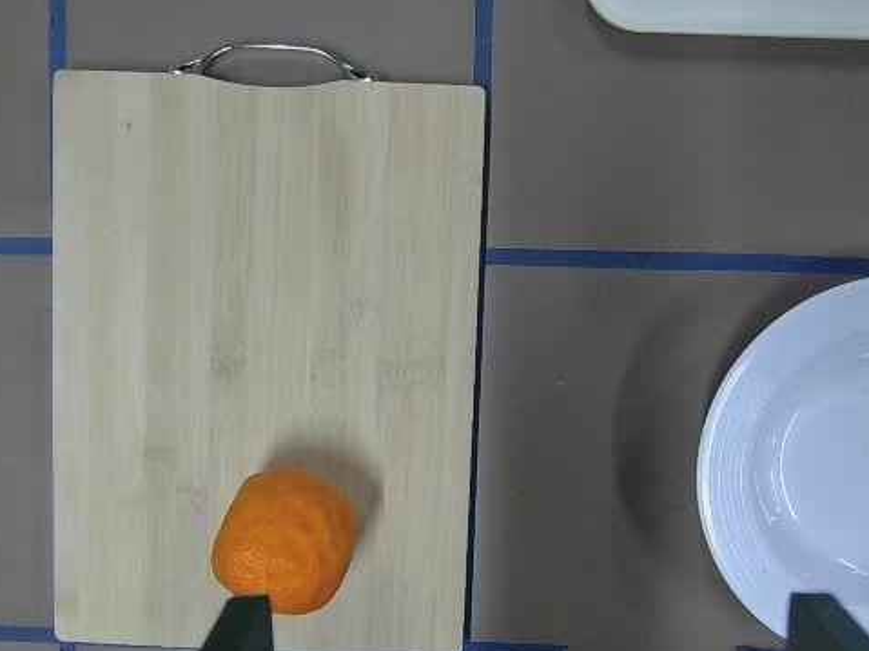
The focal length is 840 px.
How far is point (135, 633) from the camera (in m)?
0.496
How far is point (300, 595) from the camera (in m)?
0.430
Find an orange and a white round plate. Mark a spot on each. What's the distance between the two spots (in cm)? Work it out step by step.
Orange: at (289, 534), depth ≈ 43.1 cm
White round plate: at (864, 456), depth ≈ 49.2 cm
Offset across the image ≈ 32.6 cm
Depth offset = 49.2 - 43.1 = 6.1 cm
Distance = sqrt(offset across the image^2 + depth offset^2) = sqrt(32.6^2 + 6.1^2) = 33.2 cm
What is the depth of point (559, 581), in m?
0.506
